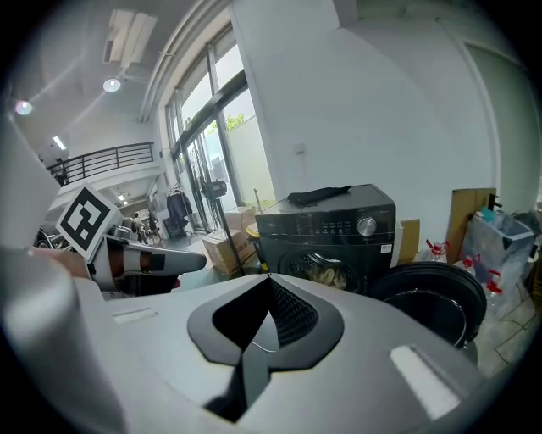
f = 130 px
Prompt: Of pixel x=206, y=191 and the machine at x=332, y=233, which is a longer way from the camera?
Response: pixel x=206, y=191

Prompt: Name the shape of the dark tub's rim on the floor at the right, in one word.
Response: Round

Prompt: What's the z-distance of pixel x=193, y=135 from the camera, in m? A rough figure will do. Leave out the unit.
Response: 2.3

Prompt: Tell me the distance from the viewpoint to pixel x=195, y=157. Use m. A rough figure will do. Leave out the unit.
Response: 2.5

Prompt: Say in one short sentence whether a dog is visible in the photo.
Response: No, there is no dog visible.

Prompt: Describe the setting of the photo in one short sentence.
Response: It is a bright indoor space with white walls and tall windows.

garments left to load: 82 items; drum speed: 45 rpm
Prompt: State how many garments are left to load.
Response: 82 items

